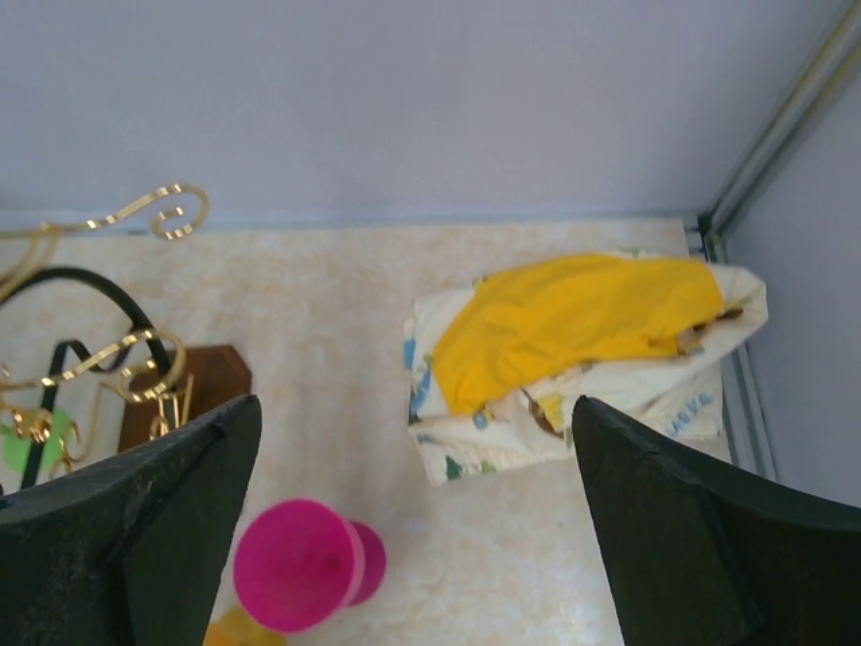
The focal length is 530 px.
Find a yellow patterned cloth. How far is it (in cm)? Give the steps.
Pixel: (540, 319)
Edge pixels: (430, 358), (714, 278)
Span in pixels = √((714 - 430)² + (358 - 278)²) = 295 px
Physical span ≈ 27.8 cm
Depth = focal length × physical span / span in pixels = 530 × 27.8 / 295 = 49.9 cm
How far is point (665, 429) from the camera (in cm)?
50.3
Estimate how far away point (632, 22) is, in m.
0.427
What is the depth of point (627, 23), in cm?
42.9
